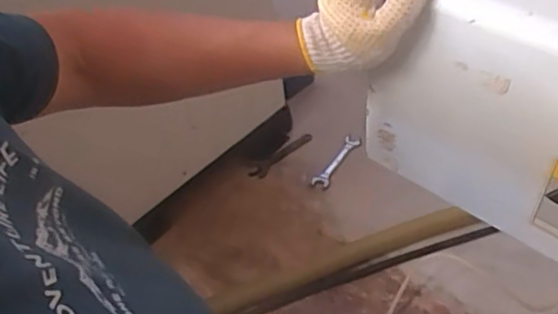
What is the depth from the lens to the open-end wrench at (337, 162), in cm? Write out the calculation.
Edges: (351, 137), (313, 187)
Real span across the line of sight: about 21.1 cm
Span in pixels = sqrt((351 - 313)^2 + (187 - 137)^2) = 63 px
Focal length: about 580 px
Distance = focal length * real span / span in pixels = 580 * 21.1 / 63 = 194.3 cm
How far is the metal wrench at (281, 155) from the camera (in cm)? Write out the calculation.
Edges: (253, 176), (308, 133)
Real span across the line of sight: about 23.8 cm
Span in pixels = sqrt((308 - 253)^2 + (176 - 133)^2) = 70 px
Distance = focal length * real span / span in pixels = 580 * 23.8 / 70 = 197.2 cm
